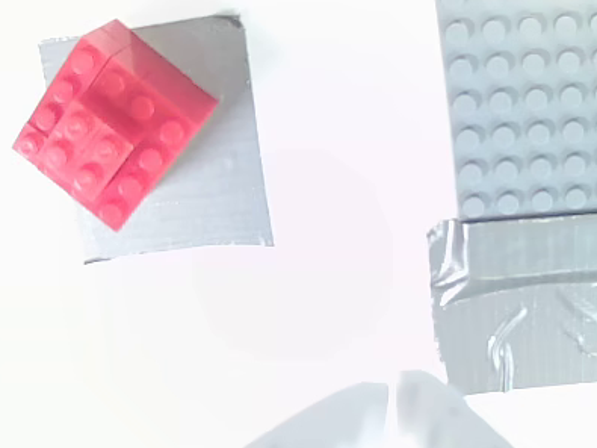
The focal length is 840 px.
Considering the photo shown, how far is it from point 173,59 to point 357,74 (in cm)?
4.2

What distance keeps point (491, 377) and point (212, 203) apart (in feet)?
0.273

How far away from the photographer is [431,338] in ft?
0.667

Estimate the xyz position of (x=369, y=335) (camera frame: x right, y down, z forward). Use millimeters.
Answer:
(18, 28, 205)

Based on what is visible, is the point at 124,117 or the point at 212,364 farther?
the point at 212,364

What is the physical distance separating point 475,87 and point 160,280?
0.299 feet

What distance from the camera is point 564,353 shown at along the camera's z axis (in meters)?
0.200

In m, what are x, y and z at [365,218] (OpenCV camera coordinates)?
(0.015, -0.001, 0.193)

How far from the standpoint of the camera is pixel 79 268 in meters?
0.210

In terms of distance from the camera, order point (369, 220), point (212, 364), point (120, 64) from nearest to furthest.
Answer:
1. point (120, 64)
2. point (369, 220)
3. point (212, 364)

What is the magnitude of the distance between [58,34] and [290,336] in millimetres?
95

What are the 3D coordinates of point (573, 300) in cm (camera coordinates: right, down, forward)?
(6.7, 1.9, 19.3)

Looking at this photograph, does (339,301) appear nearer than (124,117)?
No

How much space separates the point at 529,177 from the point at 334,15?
0.057 meters

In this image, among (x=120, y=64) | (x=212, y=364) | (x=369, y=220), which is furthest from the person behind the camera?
(x=212, y=364)

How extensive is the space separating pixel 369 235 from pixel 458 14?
0.056 meters

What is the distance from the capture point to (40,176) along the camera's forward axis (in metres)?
0.201

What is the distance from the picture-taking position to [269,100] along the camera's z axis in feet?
0.608

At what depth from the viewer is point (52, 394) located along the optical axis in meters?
0.229

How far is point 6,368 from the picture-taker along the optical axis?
0.228 metres

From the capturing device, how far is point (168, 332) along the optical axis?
0.214m

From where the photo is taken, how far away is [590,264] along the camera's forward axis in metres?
0.189

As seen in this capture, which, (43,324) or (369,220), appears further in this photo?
(43,324)
